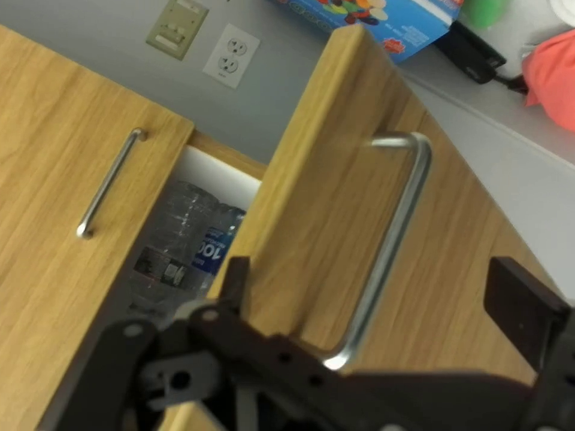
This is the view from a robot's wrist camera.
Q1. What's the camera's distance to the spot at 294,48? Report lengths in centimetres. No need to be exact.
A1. 84 centimetres

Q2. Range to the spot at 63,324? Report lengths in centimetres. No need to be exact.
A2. 36 centimetres

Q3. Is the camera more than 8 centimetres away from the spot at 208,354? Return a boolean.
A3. true

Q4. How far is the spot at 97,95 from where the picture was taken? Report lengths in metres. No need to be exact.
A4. 0.40 metres

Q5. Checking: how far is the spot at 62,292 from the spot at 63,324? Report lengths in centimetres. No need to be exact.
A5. 3 centimetres

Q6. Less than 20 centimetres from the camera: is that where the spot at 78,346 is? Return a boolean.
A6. false

